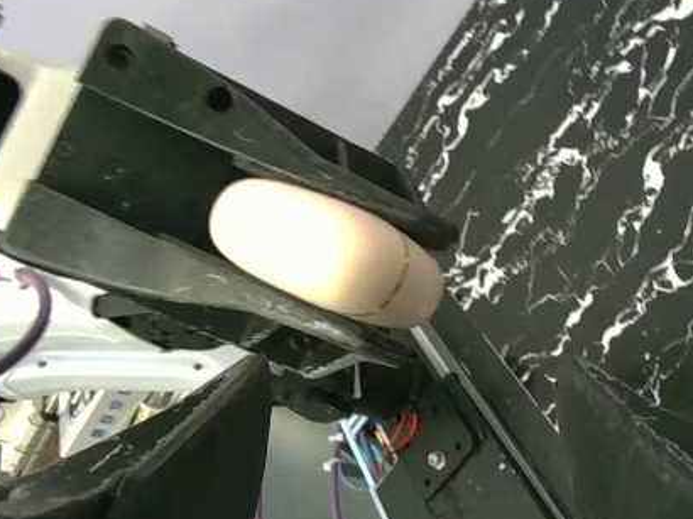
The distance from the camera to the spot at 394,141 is 71 cm.
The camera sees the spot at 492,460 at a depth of 47 cm.
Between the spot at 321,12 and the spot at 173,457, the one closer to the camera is the spot at 173,457.
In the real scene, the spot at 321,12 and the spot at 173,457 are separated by 65 cm, point to point.
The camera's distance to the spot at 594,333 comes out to 44 cm.
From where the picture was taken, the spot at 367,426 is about 60 cm away.
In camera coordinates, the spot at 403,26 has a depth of 71 cm.
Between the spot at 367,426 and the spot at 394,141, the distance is 30 cm.
